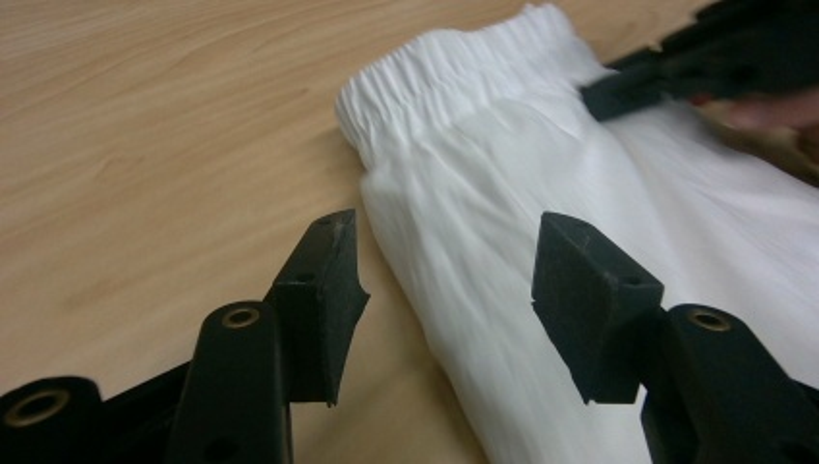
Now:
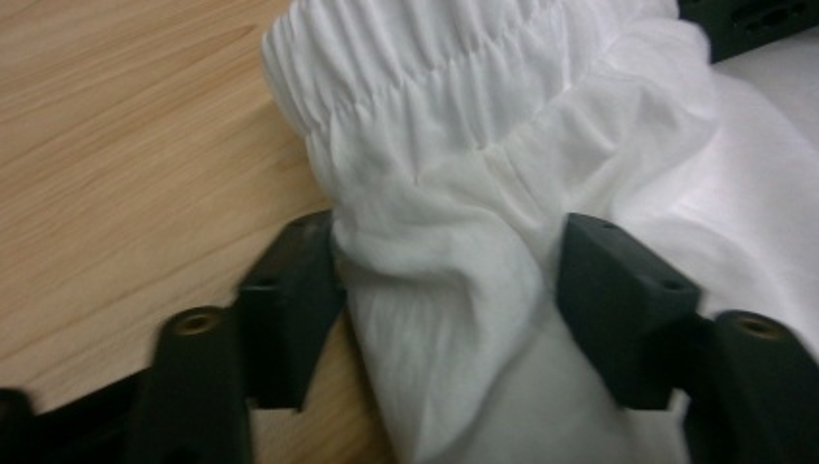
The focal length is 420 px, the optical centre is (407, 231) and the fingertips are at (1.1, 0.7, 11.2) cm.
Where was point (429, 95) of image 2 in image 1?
[416, 109]
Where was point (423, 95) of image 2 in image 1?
[413, 110]
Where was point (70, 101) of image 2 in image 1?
[197, 129]
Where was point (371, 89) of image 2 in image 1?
[388, 108]
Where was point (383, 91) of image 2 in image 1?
[394, 108]
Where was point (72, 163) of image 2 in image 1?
[203, 163]
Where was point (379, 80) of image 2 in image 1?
[392, 103]
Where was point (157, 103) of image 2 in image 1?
[251, 131]
